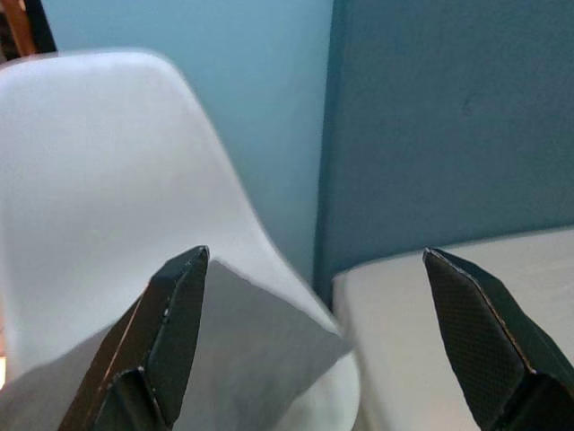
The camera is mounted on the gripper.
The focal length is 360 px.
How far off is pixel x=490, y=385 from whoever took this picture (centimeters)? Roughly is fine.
8 centimeters
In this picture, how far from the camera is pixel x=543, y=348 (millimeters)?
69 millimeters
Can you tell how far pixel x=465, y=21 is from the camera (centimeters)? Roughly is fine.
51 centimeters
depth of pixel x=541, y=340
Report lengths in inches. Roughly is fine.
3 inches
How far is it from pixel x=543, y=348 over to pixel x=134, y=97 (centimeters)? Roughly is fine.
56 centimeters
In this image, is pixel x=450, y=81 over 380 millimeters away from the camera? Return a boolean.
True
